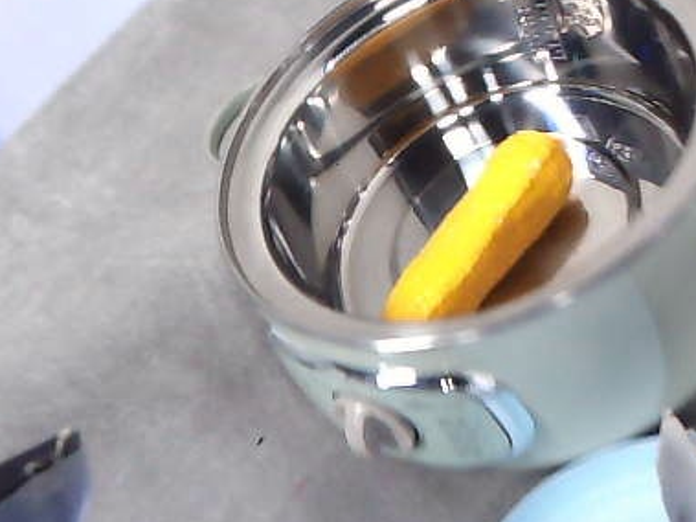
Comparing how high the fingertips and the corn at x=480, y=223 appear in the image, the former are lower.
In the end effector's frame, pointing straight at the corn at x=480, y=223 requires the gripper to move down.
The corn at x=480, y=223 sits 26.9 centimeters from the gripper's fingertips.
